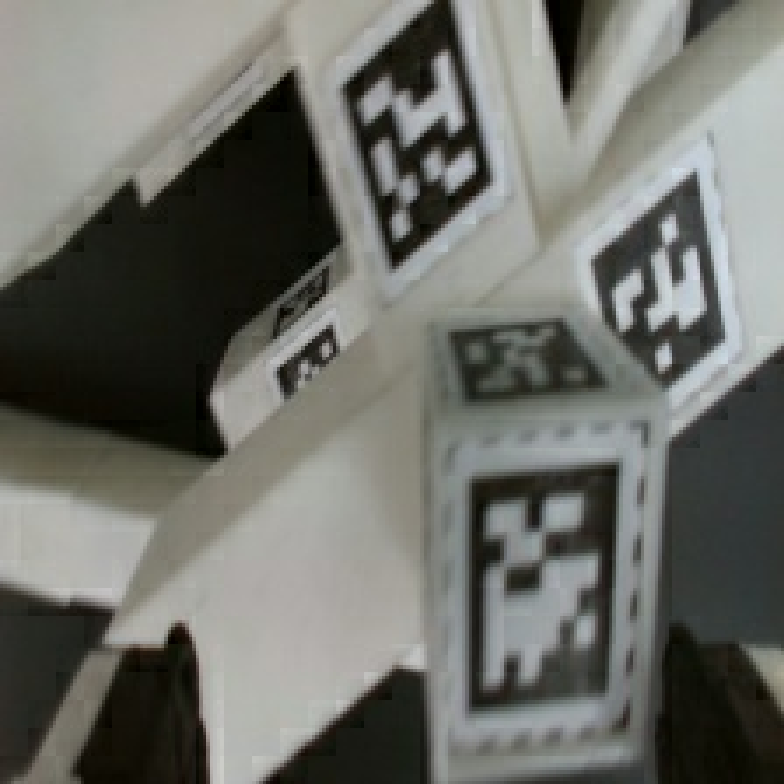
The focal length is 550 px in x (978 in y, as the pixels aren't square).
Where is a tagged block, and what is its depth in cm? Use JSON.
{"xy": [544, 435], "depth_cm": 7.2}
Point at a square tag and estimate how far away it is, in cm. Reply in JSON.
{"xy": [656, 271], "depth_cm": 10.0}
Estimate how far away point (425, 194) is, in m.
0.096
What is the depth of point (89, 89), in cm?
8.9
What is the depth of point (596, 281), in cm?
10.0
